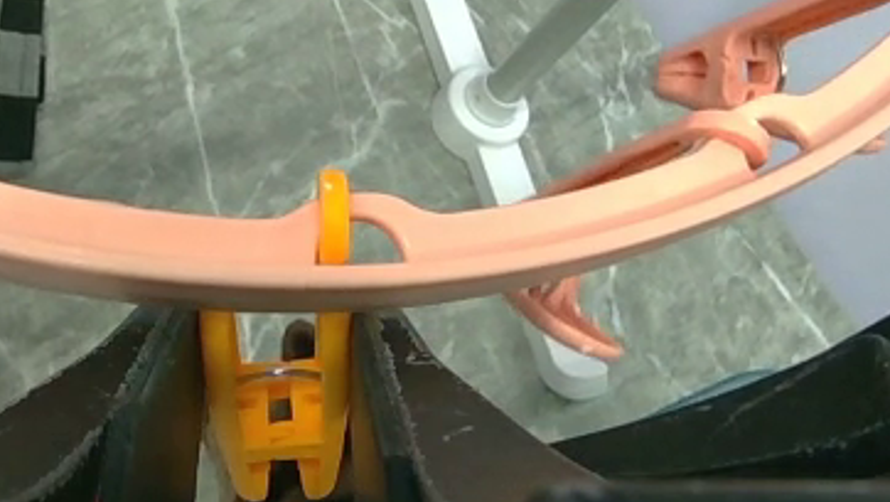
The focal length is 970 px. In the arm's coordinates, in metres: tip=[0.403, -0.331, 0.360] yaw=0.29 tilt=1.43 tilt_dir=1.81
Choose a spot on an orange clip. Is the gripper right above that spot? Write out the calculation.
Orange clip: pixel (279, 412)
Spot straight below the gripper: (283, 300)
Error right in the image: about 0.000 m
Error up in the image: about -0.018 m
Image right, in the arm's axes = (cos(yaw), sin(yaw)) = (cos(0.29), sin(0.29)) = (0.958, 0.286)
Image up, in the arm's axes = (-sin(yaw), cos(yaw)) = (-0.286, 0.958)
Move = error right * image right + error up * image up = 0.000 * (0.958, 0.286) + (-0.018) * (-0.286, 0.958) = (0.005, -0.017) m
Target = tip + move = (0.403, -0.331) + (0.005, -0.017) = (0.408, -0.348) m
Distance to move = sqrt(0.005^2 + (-0.017)^2) = 0.018 m
Lined up (within 0.02 m)? 0.018 < 0.02, so yes
